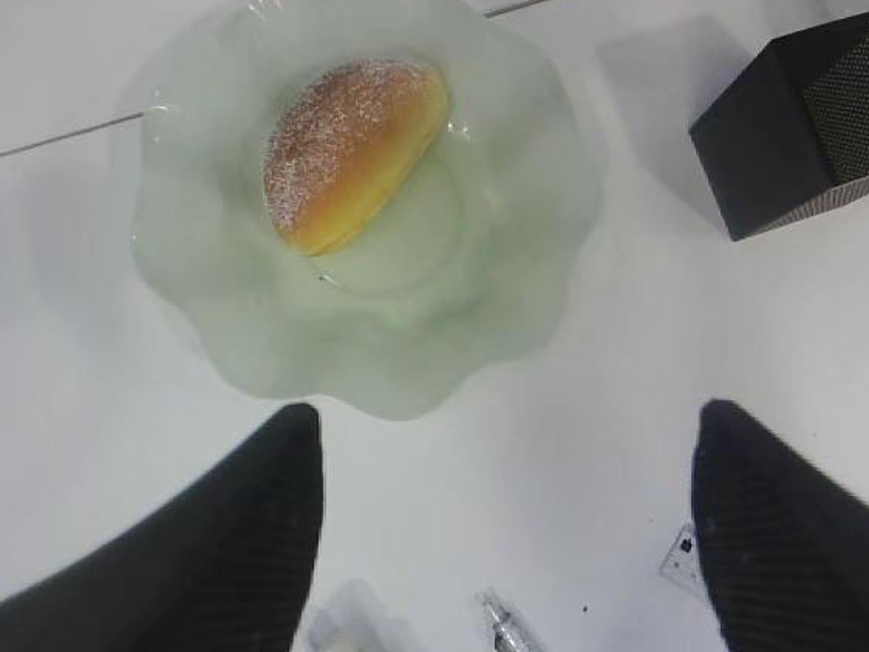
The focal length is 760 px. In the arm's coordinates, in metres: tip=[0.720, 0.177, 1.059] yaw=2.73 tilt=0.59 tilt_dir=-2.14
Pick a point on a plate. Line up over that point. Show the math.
Plate: at (234, 329)
Spot straight below the gripper: (443, 429)
Offset right in the image ~ -0.100 m
Offset up in the image ~ 0.046 m
Image right, in the arm's axes = (cos(yaw), sin(yaw)) = (cos(2.73), sin(2.73)) = (-0.916, 0.400)
Image up, in the arm's axes = (-sin(yaw), cos(yaw)) = (-0.400, -0.916)
Move = offset right * image right + offset up * image up = -0.100 * (-0.916, 0.400) + 0.046 * (-0.400, -0.916) = (0.073, -0.082) m
Target = tip + move = (0.720, 0.177) + (0.073, -0.082) = (0.793, 0.095) m
Length of the move = sqrt(0.073**2 + (-0.082)**2) = 0.110 m
Lined up before the move (within 0.02 m)? 0.110 >= 0.02, so no
